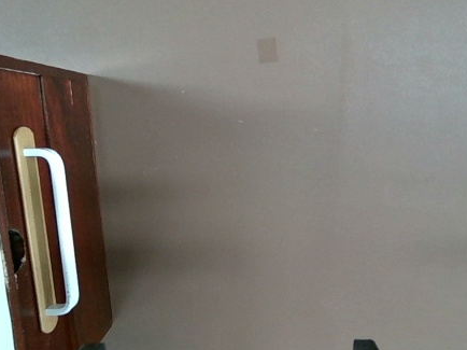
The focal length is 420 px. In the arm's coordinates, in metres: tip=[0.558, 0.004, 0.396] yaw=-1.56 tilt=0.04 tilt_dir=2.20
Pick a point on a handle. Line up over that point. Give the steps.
Handle: at (61, 231)
Spot straight below the gripper: (257, 177)
Offset right in the image ~ -0.190 m
Offset up in the image ~ -0.031 m
Image right, in the arm's axes = (cos(yaw), sin(yaw)) = (cos(-1.56), sin(-1.56)) = (0.011, -1.000)
Image up, in the arm's axes = (-sin(yaw), cos(yaw)) = (1.000, 0.011)
Move = offset right * image right + offset up * image up = -0.190 * (0.011, -1.000) + (-0.031) * (1.000, 0.011) = (-0.033, 0.190) m
Target = tip + move = (0.558, 0.004) + (-0.033, 0.190) = (0.525, 0.194) m
Length of the move = sqrt((-0.033)**2 + 0.190**2) = 0.193 m
Lined up already (within 0.02 m)? 0.193 >= 0.02, so no
